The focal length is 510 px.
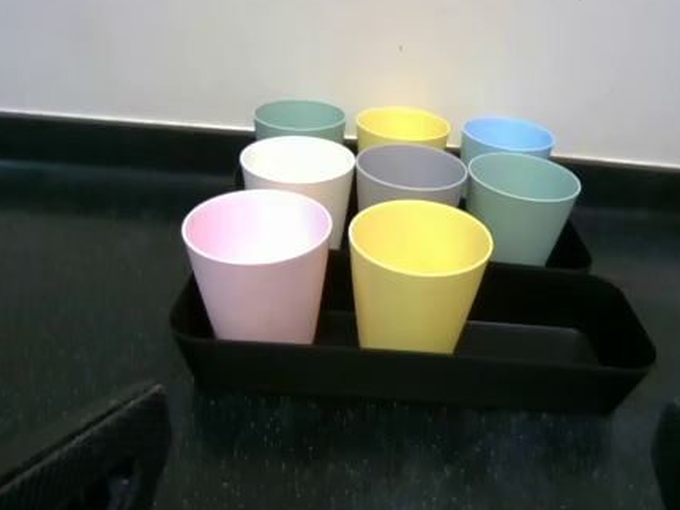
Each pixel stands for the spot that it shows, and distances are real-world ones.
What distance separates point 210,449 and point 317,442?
0.051 meters

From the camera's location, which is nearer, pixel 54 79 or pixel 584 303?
pixel 584 303

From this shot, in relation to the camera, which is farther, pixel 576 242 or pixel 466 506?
pixel 576 242

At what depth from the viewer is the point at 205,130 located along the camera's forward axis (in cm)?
48.9

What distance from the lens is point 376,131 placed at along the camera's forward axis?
0.443 meters

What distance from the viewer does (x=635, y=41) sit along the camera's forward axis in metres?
0.408

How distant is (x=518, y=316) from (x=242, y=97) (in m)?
0.316

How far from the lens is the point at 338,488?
0.232 meters

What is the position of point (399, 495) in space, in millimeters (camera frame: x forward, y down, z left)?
(229, 109, -28)

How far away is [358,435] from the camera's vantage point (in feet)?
0.845

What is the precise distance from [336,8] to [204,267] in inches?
11.06

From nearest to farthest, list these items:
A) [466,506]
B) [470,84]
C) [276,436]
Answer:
[466,506] → [276,436] → [470,84]

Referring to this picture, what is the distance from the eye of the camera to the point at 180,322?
0.900 ft

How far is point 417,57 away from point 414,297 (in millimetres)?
279

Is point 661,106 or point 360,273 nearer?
point 360,273

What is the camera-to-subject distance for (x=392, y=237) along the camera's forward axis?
0.288 m

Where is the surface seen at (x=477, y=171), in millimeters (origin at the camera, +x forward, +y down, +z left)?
(354, -59, -97)

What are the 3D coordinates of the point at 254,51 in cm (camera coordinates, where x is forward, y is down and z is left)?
(45.7, -17.7, 7.3)

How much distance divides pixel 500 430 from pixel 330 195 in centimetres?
17.8

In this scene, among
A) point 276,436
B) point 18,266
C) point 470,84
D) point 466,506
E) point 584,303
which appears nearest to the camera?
point 466,506

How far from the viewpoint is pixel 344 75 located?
1.492ft

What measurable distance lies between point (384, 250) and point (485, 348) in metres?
0.092

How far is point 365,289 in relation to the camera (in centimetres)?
25.4
